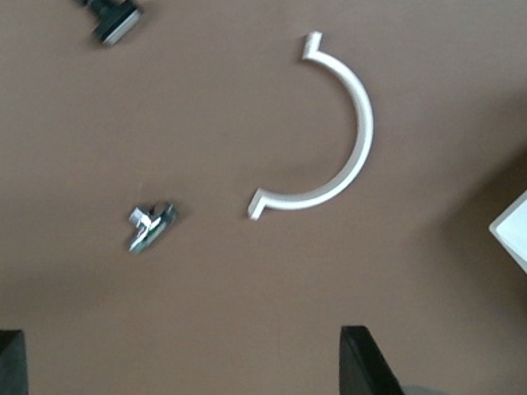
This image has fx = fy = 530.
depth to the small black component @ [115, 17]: 0.499 m.
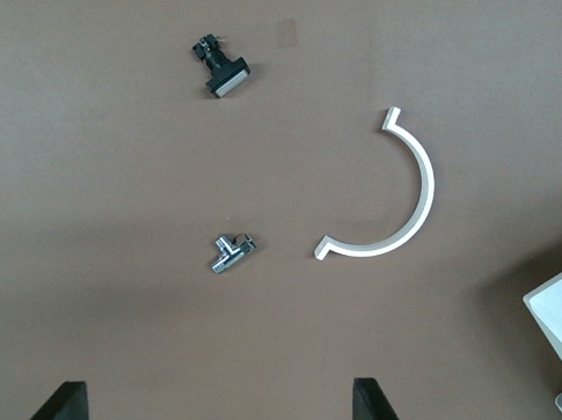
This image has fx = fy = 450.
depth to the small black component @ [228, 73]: 0.494 m.
